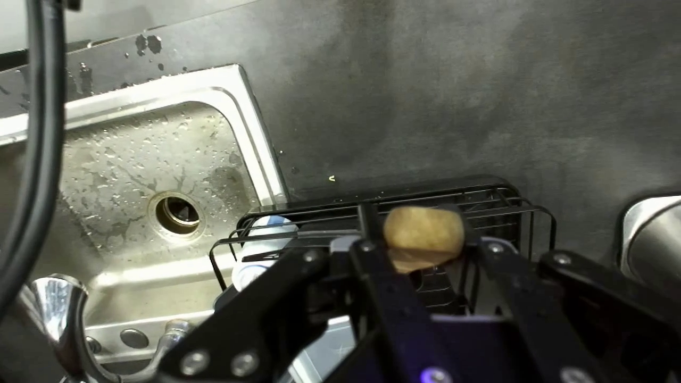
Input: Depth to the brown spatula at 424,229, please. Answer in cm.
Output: 13.7cm
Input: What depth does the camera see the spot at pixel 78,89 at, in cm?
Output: 51.2cm
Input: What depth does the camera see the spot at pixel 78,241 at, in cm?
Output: 80.4cm
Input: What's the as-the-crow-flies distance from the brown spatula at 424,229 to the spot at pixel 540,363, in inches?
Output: 2.6in
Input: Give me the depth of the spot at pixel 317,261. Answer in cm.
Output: 11.7cm
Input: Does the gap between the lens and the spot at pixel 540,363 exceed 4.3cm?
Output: Yes
